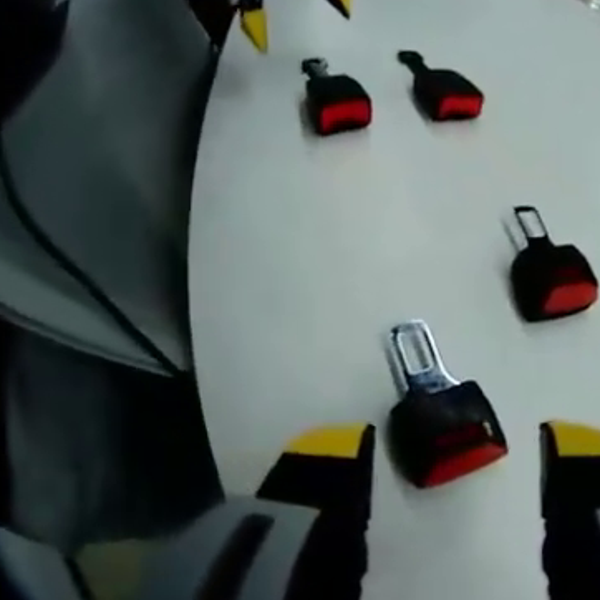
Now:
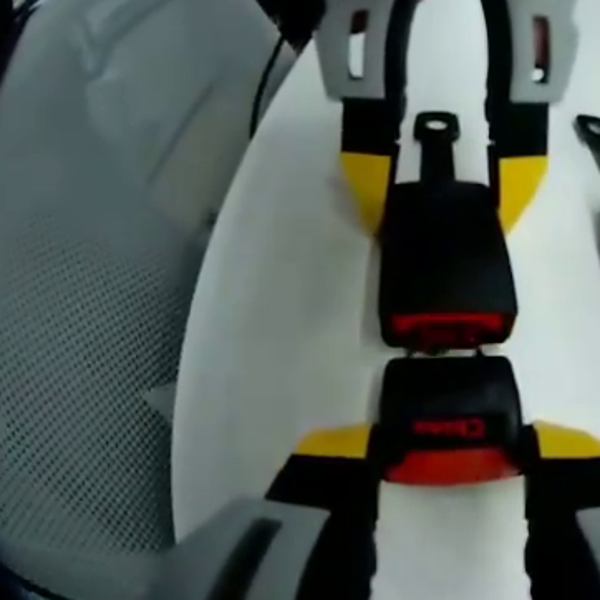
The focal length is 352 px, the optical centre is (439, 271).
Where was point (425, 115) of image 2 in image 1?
[308, 60]
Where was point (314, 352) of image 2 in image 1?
[274, 150]
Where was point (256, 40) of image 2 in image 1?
[195, 37]
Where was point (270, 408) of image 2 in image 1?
[255, 176]
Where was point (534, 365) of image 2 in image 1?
[384, 137]
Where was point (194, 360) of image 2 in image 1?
[203, 175]
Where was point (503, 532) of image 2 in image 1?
[387, 199]
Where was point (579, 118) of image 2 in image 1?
[398, 51]
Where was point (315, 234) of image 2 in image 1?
[264, 113]
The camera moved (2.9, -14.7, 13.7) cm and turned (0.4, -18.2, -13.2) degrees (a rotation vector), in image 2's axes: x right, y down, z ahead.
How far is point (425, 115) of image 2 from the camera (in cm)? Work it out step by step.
Same point in image 1: (308, 60)
Lens distortion: too large to triangulate
Depth ~ 20.6 cm
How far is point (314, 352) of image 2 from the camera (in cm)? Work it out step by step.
Same point in image 1: (274, 150)
Lens distortion: too large to triangulate
Depth ~ 13.8 cm
